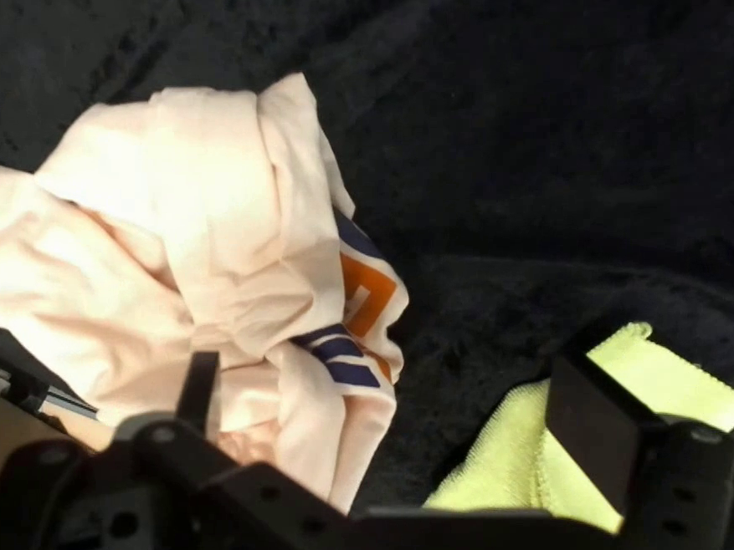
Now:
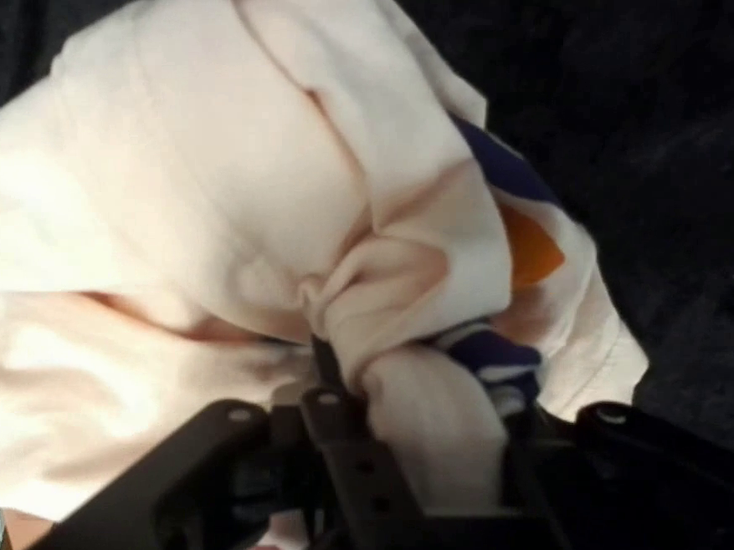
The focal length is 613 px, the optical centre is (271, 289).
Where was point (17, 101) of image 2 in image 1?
[122, 110]
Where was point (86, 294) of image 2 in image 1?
[102, 225]
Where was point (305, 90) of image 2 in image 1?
[272, 164]
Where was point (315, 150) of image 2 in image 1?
[264, 196]
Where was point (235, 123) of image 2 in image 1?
[231, 168]
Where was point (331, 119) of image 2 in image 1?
[277, 182]
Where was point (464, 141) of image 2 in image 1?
[336, 227]
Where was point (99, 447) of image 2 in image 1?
[73, 314]
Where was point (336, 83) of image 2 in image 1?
[286, 167]
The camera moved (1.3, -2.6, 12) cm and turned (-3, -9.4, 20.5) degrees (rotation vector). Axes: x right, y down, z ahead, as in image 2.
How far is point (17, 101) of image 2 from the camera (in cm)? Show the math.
Match in image 1: (122, 110)
Lens distortion: small
Corrected for the turn = (122, 110) rotated by (3, 9.4, -20.5) degrees = (165, 127)
Disparity in x = 165 - 17 = 148 px
Pixels from centre = 165 - 271 = -106 px
Depth = (focal length * move right - pixels from centre * move ahead) / disparity = (613 * 1.3 - (-106) * 12) / 148 = (796.9 - (-1272)) / 148 = 2068.9 / 148 = 14.0 cm
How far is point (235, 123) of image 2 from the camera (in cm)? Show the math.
Match in image 1: (231, 168)
Lens distortion: small
Corrected for the turn = (231, 168) rotated by (3, 9.4, -20.5) degrees = (284, 139)
Disparity in x = 284 - 235 = 49 px
Pixels from centre = 284 - 271 = 13 px
Depth = (focal length * move right - pixels from centre * move ahead) / disparity = (613 * 1.3 - 13 * 12) / 49 = (796.9 - 156) / 49 = 640.9 / 49 = 13.1 cm
